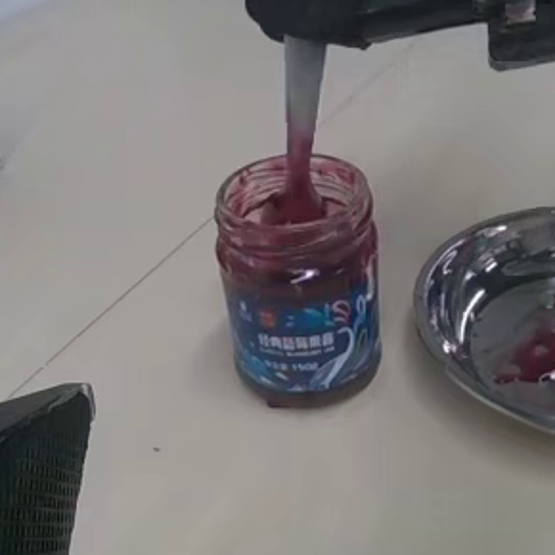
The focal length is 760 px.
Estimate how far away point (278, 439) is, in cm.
27.1
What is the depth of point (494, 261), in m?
0.318
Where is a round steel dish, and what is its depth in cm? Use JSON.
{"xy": [544, 307], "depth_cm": 30.5}
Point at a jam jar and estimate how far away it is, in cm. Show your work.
Pixel: (297, 280)
Edge pixels: (224, 285), (375, 278)
Span in the image = √((375 - 224)² + (285 - 278)²) = 151 px
True span ≈ 5.1 cm
Depth = focal length × true span / span in the image = 760 × 5.1 / 151 = 25.7 cm
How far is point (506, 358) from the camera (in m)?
0.286
